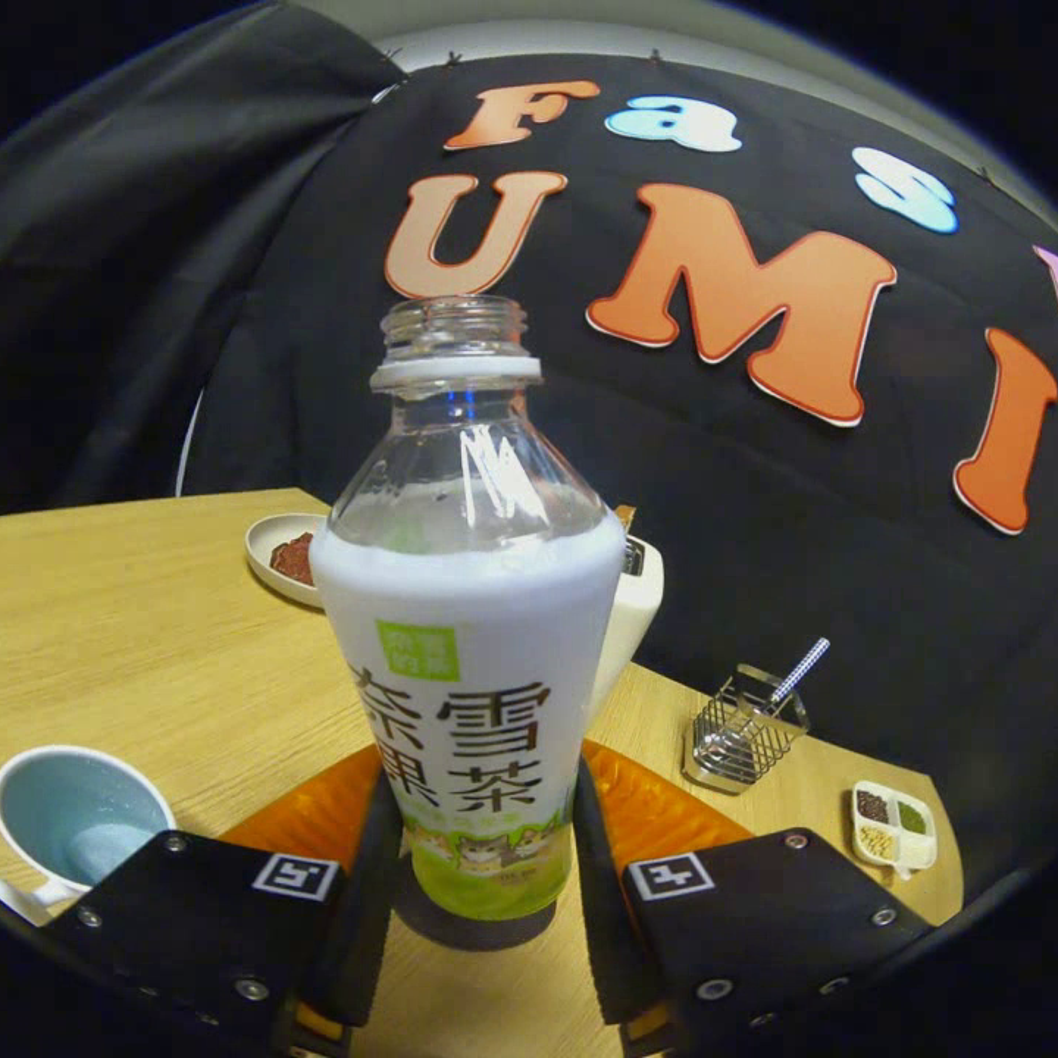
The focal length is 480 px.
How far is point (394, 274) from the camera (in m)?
0.599
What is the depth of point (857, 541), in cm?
37.7
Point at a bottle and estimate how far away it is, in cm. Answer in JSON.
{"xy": [468, 541], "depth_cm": 6.9}
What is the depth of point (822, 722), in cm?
41.0
